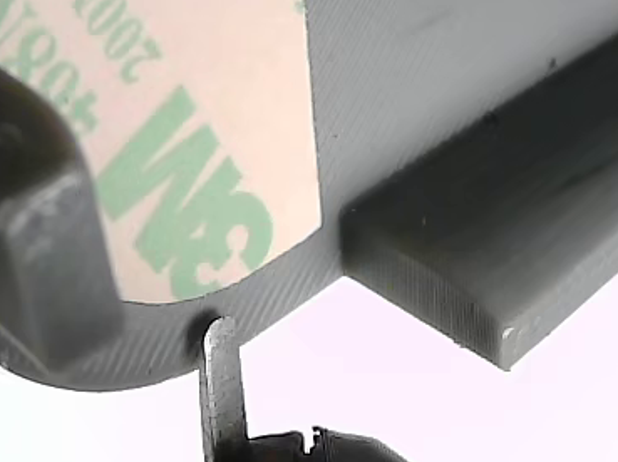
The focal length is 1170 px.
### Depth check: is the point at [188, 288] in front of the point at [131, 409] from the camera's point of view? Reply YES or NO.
YES

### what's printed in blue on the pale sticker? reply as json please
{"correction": "the printing on the sticker is green, not blue", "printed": "3M logo and some numbers"}

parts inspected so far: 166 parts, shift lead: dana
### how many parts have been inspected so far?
166 parts

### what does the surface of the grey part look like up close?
it's covered in fine parallel lines, like layer or print lines.

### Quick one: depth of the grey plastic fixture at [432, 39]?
4.5 inches

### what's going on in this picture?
it's a close-up of a grey ridged plastic-looking part with a pale adhesive-style sticker on it, against a bright white background, with a thin metallic tip poking in from below.

